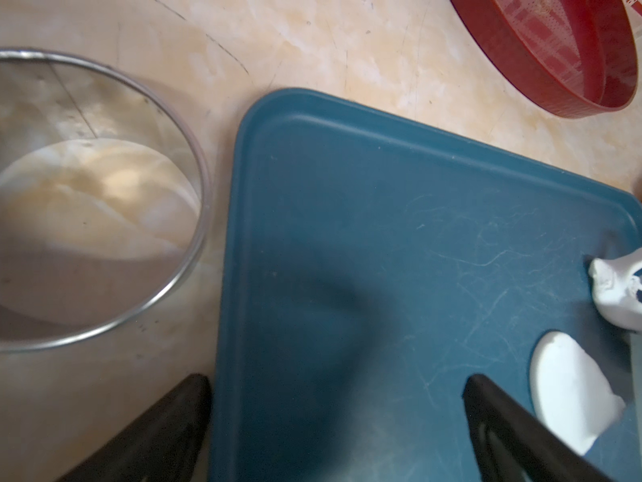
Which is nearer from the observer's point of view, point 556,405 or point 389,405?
point 389,405

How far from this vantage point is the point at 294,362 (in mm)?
108

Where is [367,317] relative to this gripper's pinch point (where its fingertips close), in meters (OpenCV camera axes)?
(0.017, -0.017, 0.028)

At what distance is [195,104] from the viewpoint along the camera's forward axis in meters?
0.118

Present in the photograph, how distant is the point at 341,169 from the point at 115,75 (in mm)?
89

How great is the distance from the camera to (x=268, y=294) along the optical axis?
11.0 cm

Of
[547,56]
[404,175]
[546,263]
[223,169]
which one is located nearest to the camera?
[223,169]

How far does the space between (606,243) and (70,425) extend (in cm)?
34.9

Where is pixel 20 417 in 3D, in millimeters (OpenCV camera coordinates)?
(-86, 47, 82)

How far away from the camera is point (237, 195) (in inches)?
4.17

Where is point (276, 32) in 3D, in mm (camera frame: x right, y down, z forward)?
(-23, -102, 141)

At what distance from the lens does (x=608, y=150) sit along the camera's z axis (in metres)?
0.273

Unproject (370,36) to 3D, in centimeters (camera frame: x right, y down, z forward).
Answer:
(3.1, -12.0, 16.7)

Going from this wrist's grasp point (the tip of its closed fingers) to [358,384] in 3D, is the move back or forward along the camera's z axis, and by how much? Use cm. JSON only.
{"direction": "forward", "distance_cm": 2.0}

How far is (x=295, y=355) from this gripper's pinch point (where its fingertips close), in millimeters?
21

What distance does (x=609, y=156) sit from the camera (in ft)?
0.884

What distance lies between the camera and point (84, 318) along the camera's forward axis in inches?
3.60

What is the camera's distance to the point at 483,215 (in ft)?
0.541

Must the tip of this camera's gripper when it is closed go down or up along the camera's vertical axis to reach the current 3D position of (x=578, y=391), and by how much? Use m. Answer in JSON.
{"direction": "down", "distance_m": 0.036}

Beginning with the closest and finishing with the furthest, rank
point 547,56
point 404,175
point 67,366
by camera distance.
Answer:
point 67,366, point 404,175, point 547,56

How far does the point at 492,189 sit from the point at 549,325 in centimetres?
8.9

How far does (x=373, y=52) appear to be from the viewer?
16.5cm

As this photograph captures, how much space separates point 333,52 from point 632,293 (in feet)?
0.847

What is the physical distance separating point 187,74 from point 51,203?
0.069 m

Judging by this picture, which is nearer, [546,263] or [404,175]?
[404,175]

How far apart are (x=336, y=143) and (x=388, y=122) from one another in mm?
32

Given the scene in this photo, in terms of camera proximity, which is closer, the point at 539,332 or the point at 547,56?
the point at 539,332
